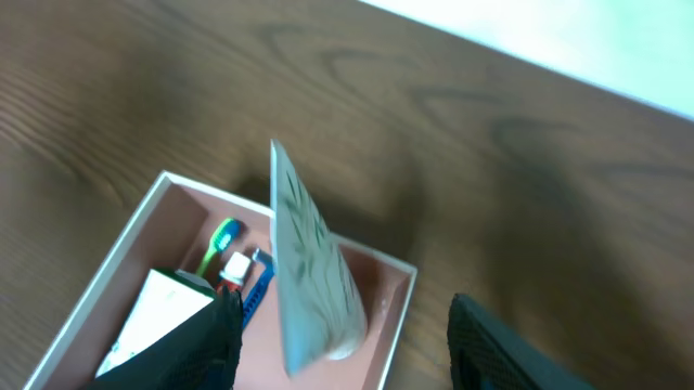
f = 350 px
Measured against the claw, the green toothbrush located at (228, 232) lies left.
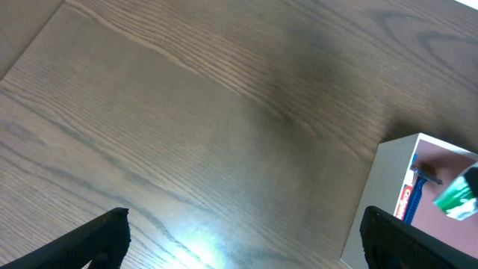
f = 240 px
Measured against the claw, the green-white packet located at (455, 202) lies right.
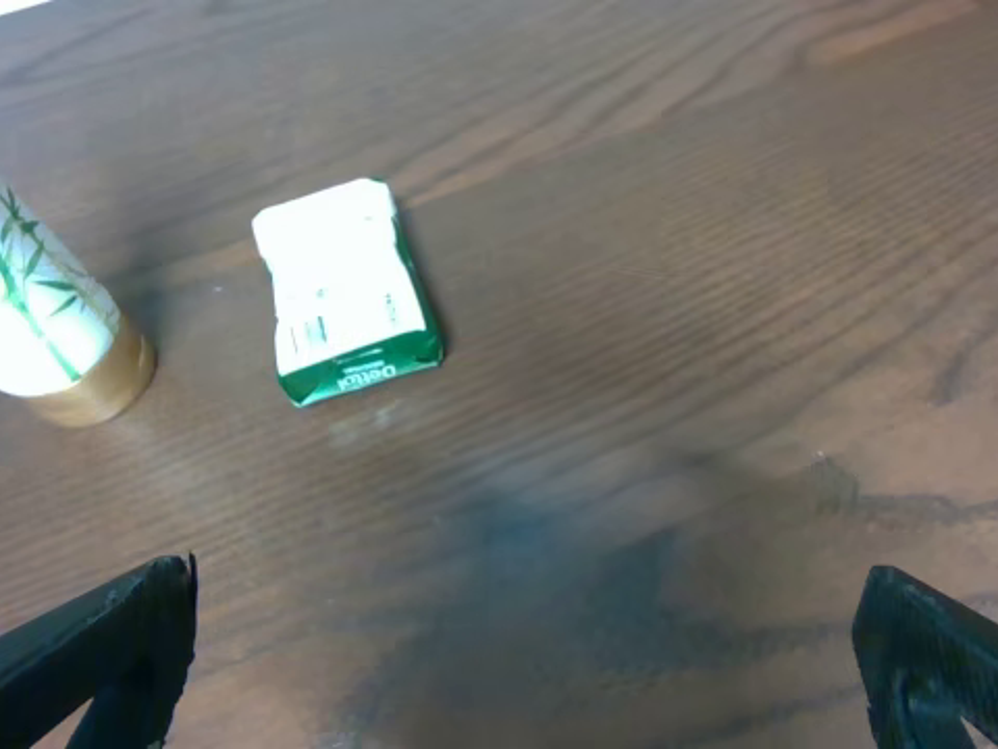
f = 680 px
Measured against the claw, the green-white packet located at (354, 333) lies left.
